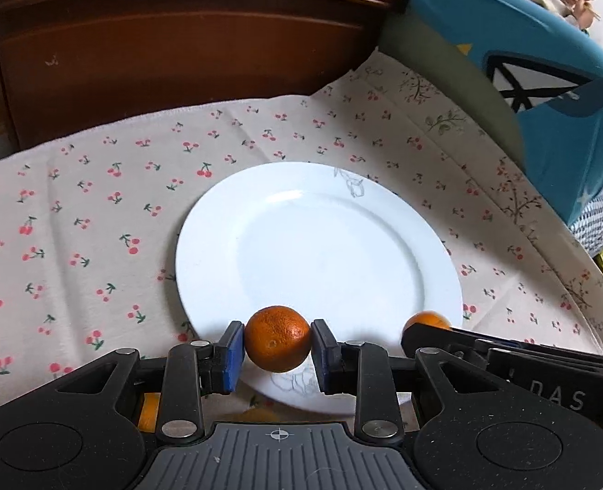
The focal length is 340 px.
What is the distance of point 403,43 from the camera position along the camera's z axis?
35.9cm

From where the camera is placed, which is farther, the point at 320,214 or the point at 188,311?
the point at 320,214

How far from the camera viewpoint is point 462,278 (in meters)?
0.270

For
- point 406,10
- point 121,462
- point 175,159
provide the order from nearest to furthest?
point 121,462 < point 175,159 < point 406,10

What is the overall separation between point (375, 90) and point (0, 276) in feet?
1.347

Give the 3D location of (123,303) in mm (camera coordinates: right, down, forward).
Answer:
(-107, 35, 186)

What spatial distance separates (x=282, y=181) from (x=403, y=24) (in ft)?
0.908

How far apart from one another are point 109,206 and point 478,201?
334 millimetres

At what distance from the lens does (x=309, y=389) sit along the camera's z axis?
17.1 cm

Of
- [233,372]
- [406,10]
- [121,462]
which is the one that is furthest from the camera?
[406,10]

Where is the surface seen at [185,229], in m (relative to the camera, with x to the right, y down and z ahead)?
(-0.077, -0.010, 0.218)

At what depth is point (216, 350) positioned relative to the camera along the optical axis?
0.110 meters

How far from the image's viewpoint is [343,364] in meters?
0.108

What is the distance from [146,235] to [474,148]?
0.306 meters

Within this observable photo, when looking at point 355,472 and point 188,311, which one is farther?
point 188,311

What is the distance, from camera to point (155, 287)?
199mm

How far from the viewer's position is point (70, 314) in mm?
170

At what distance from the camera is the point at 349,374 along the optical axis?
105mm

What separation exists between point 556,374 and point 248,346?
0.118 meters

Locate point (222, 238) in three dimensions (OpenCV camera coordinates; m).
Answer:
(-0.054, -0.005, 0.229)

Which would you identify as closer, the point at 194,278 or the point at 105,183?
the point at 194,278

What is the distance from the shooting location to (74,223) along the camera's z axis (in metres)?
0.209
